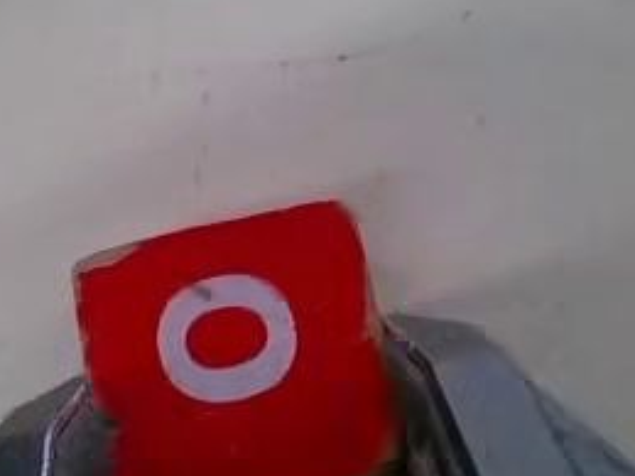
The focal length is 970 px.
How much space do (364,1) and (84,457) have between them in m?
0.07

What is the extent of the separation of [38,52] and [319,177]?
40mm

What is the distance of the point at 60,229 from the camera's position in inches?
4.61

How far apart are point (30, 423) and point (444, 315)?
0.05 metres

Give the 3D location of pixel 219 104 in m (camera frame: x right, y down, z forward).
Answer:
(-0.012, -0.016, 0.122)

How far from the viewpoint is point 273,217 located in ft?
0.35

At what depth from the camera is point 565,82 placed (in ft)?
0.40

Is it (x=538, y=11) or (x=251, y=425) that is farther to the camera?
(x=538, y=11)

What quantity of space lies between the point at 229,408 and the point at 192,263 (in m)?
0.02

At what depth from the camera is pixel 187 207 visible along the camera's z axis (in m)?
0.12

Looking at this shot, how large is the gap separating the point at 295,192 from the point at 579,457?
5.6cm

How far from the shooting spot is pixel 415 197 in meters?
0.12

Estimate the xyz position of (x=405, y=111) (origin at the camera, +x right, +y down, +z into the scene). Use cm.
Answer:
(1.0, -1.5, 12.1)

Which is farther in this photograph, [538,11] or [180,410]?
[538,11]

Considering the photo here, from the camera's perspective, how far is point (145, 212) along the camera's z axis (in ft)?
0.39

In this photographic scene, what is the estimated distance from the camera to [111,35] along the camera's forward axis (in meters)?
0.12

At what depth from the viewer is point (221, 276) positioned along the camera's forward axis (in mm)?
100

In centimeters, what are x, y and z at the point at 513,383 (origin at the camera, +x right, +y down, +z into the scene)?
(1.5, 1.2, 7.8)

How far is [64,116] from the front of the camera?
121 mm

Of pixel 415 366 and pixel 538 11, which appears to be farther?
pixel 538 11

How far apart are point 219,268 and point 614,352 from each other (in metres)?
0.04
